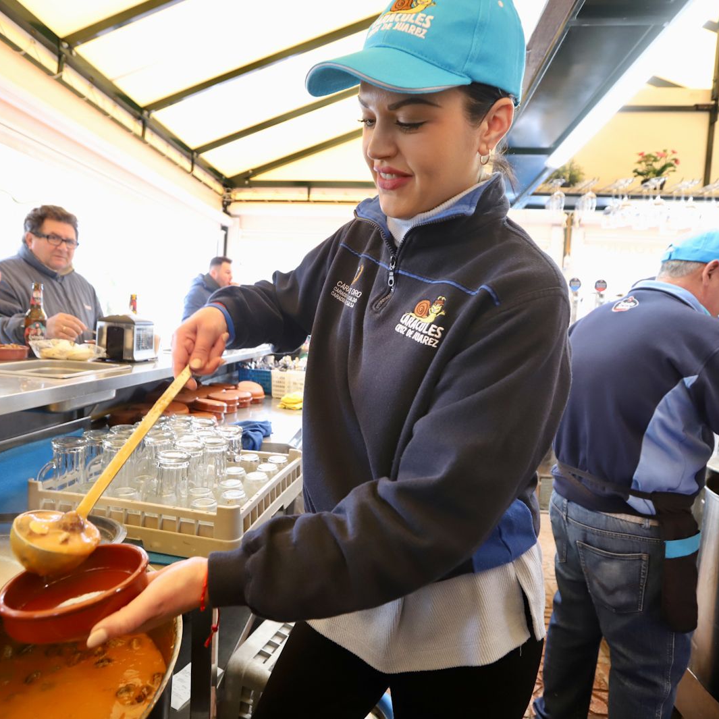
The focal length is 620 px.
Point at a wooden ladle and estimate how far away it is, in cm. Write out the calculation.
Position in the image: (73, 527)
Opposite edges: (28, 568), (190, 369)
Span in the image = √((190 - 28)² + (568 - 369)²) = 257 px
True span ≈ 27.7 cm
Distance from the camera = focal length × true span / span in the image = 620 × 27.7 / 257 = 66.8 cm
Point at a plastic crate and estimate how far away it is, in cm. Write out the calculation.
Position in the image: (186, 520)
Opposite edges: (28, 508), (294, 499)
Span in the image = √((294 - 28)² + (508 - 499)²) = 266 px
True span ≈ 43.8 cm
Distance from the camera = focal length × true span / span in the image = 620 × 43.8 / 266 = 102.1 cm
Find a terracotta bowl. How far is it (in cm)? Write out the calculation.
Position in the image: (71, 596)
Opposite edges: (3, 625), (147, 564)
Span in the image = √((147 - 3)² + (625 - 564)²) = 156 px
True span ≈ 16.3 cm
Distance from the camera = focal length × true span / span in the image = 620 × 16.3 / 156 = 64.8 cm
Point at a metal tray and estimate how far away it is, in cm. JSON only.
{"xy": [48, 368], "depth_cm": 135.7}
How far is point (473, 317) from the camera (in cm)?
69.2
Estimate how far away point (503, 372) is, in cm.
64.5
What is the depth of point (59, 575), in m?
0.690
